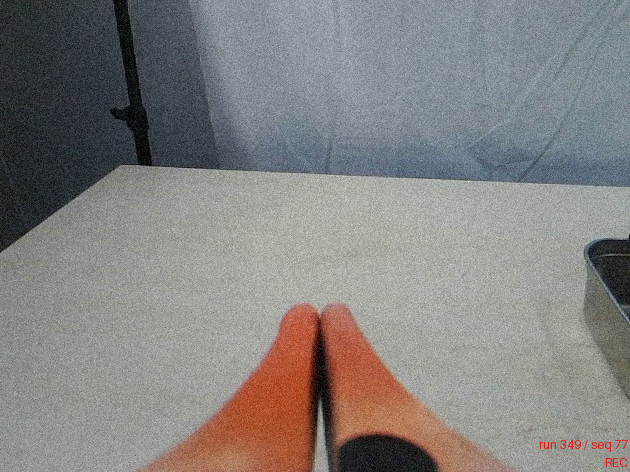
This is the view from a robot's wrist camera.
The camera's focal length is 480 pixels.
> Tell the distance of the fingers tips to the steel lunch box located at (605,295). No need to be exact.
0.32 m
